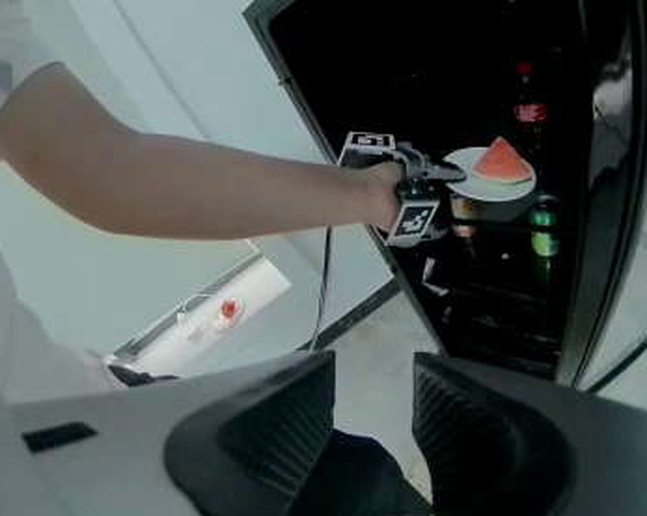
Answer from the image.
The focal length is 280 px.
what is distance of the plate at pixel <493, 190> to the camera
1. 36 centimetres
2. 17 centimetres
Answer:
1
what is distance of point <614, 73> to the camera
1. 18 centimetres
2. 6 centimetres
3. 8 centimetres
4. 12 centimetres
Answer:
3
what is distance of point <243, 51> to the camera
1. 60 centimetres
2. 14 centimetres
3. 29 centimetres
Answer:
1
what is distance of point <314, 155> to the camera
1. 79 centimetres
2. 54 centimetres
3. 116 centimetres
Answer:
1
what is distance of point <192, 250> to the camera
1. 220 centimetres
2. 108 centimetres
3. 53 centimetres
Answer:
2
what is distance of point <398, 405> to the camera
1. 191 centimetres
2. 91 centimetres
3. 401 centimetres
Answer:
2
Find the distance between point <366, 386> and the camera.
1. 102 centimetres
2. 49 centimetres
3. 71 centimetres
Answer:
1
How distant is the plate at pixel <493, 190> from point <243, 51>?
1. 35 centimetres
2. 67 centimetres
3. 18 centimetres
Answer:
2
